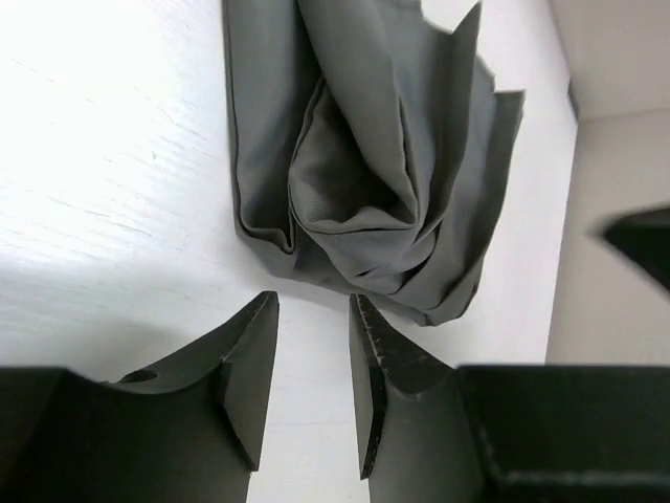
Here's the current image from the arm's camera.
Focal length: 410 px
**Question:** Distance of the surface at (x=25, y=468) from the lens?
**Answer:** In camera coordinates, the surface at (x=25, y=468) has a depth of 1.4 in.

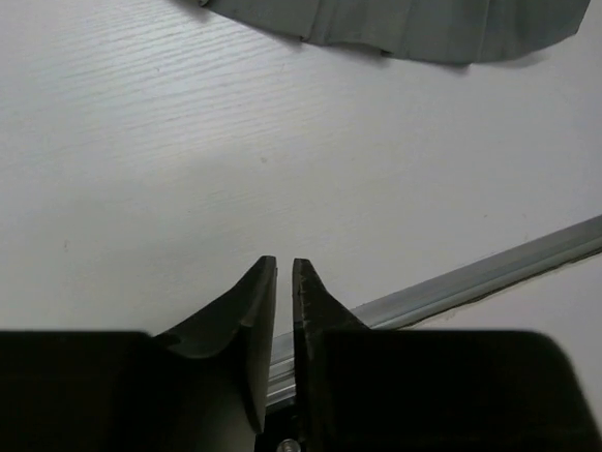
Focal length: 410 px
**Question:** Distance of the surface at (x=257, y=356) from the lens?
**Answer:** In camera coordinates, the surface at (x=257, y=356) has a depth of 4.2 in.

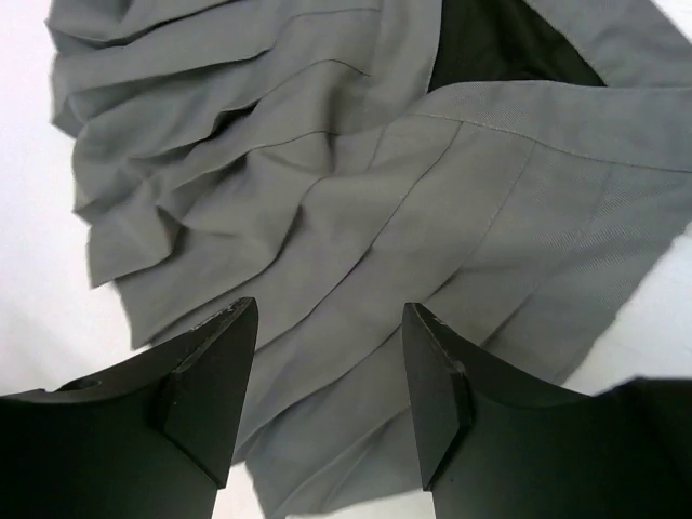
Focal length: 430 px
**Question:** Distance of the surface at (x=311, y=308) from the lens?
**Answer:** In camera coordinates, the surface at (x=311, y=308) has a depth of 11.6 in.

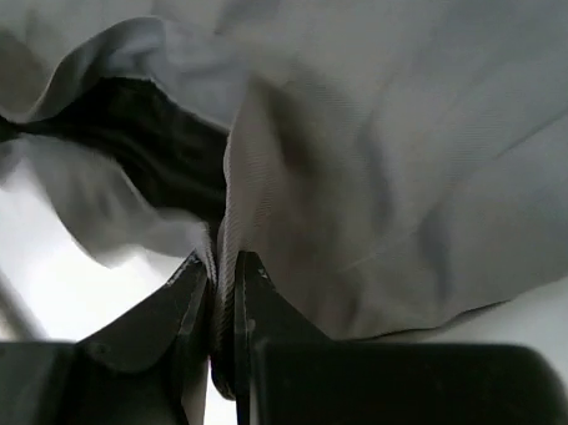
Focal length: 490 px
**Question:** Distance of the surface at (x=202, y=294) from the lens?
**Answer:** In camera coordinates, the surface at (x=202, y=294) has a depth of 4.2 in.

